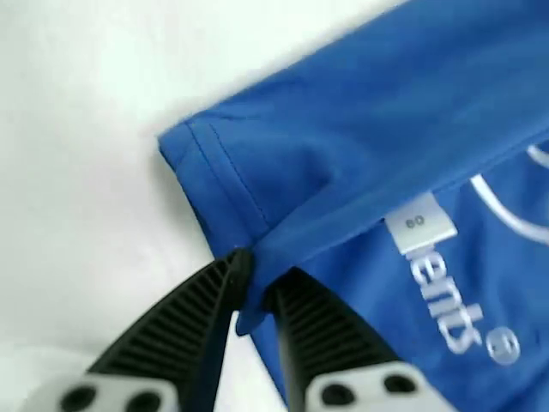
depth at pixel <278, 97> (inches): 6.2
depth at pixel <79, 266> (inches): 7.2
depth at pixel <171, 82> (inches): 6.4
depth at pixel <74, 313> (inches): 7.4
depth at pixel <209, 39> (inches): 6.2
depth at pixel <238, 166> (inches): 6.1
